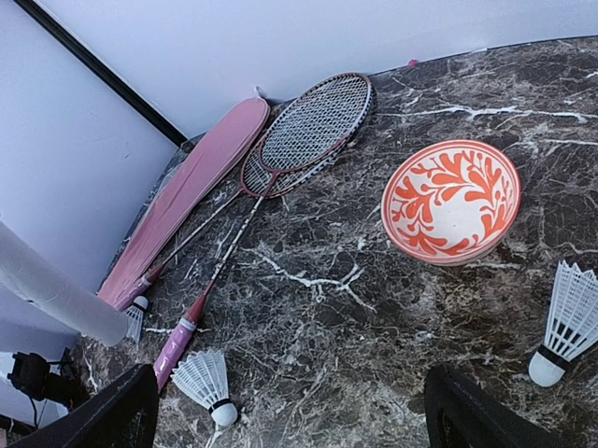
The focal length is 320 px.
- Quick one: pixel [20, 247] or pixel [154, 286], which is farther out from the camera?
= pixel [154, 286]
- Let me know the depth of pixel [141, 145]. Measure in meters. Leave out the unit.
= 0.886
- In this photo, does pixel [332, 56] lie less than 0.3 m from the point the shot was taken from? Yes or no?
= No.
